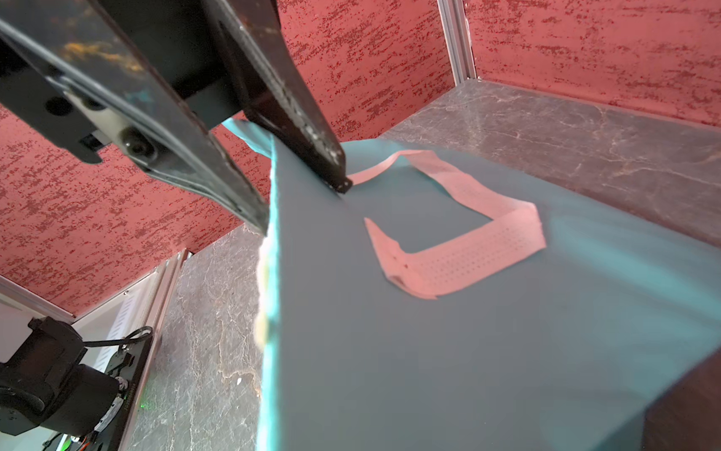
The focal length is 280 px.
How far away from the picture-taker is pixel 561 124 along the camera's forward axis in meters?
0.380

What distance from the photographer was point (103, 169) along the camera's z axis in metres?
0.516

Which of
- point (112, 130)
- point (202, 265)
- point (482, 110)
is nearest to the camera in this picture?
point (112, 130)

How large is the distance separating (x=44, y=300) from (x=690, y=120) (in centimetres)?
110.8

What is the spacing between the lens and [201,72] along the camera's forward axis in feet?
0.388

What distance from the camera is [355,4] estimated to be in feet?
1.674

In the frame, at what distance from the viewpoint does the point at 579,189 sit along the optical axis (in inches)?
11.97

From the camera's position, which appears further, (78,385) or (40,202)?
(40,202)

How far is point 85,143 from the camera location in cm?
11.5

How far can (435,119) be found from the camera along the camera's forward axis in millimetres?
542

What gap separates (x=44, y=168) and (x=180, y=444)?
50.5 cm

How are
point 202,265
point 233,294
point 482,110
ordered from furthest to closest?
point 202,265
point 482,110
point 233,294

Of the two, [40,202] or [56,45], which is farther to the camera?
[40,202]

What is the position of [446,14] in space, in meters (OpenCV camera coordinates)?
(0.172, -0.394, 0.555)

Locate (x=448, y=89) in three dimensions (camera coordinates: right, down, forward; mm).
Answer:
(204, -296, 650)

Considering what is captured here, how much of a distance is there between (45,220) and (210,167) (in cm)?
71.1

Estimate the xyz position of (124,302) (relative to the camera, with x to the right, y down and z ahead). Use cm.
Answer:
(-48.7, 14.6, 58.8)

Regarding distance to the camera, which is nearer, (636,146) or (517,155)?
(636,146)

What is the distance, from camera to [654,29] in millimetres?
303

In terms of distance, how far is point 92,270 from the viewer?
0.602 metres

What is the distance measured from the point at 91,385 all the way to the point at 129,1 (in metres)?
0.451

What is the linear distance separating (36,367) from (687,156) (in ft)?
2.288

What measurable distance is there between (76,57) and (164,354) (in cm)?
47.0
